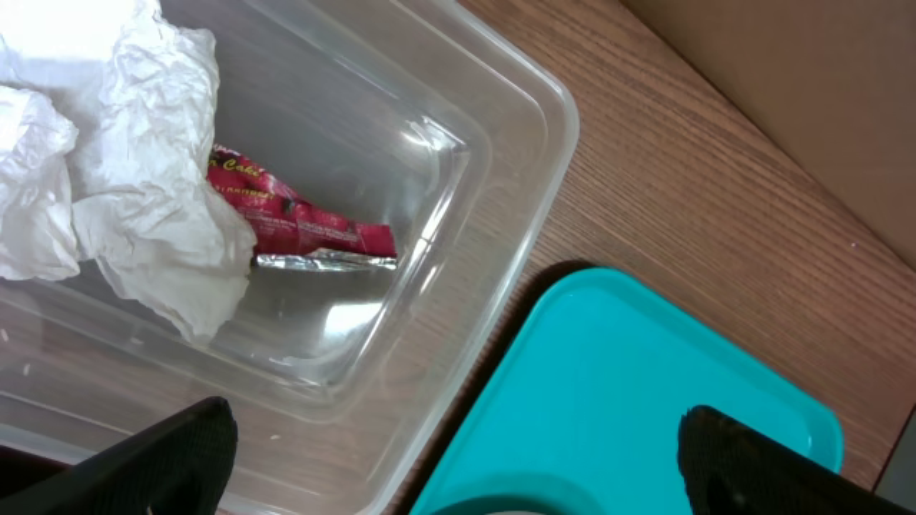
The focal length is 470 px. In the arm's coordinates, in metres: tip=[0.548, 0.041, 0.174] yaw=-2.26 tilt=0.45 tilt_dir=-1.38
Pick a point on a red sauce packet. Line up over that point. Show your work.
Red sauce packet: at (309, 241)
Going straight down, the gripper lands at: (365, 284)
Offset right in the image ≈ -0.029 m
Offset up in the image ≈ 0.028 m
Image right, in the arm's axes = (cos(yaw), sin(yaw)) = (cos(-2.26), sin(-2.26)) = (-0.636, -0.772)
Image up, in the arm's axes = (-sin(yaw), cos(yaw)) = (0.772, -0.636)
Move = offset right · image right + offset up · image up = -0.029 · (-0.636, -0.772) + 0.028 · (0.772, -0.636) = (0.040, 0.005) m
Goal = tip + move = (0.548, 0.041) + (0.040, 0.005) = (0.588, 0.046) m
Length of the move = √(0.040² + 0.005²) = 0.040 m
Lined up to begin with (within 0.02 m)? 0.040 ≥ 0.02, so no
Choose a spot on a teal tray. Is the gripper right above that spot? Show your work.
Teal tray: at (564, 445)
Going straight down, the gripper lands at: (365, 284)
Offset right in the image ≈ 0.130 m
Offset up in the image ≈ -0.116 m
Image right, in the arm's axes = (cos(yaw), sin(yaw)) = (cos(-2.26), sin(-2.26)) = (-0.636, -0.772)
Image up, in the arm's axes = (-sin(yaw), cos(yaw)) = (0.772, -0.636)
Move = offset right · image right + offset up · image up = 0.130 · (-0.636, -0.772) + (-0.116) · (0.772, -0.636) = (-0.172, -0.027) m
Goal = tip + move = (0.548, 0.041) + (-0.172, -0.027) = (0.376, 0.014) m
Length of the move = √((-0.172)² + (-0.027)²) = 0.174 m
Lined up (within 0.02 m)? 0.174 ≥ 0.02, so no
